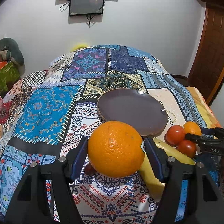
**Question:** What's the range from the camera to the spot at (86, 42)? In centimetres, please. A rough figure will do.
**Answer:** Maybe 111 cm.

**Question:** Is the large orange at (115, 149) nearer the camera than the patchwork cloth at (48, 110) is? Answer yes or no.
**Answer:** yes

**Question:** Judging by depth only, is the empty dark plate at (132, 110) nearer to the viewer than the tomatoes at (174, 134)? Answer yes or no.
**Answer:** no

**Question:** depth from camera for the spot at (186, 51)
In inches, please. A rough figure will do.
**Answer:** The depth is 56 in.

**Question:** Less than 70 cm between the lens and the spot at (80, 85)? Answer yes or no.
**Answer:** yes

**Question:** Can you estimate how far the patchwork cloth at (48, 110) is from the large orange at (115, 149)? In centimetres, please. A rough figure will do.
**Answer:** It comes to 26 cm.

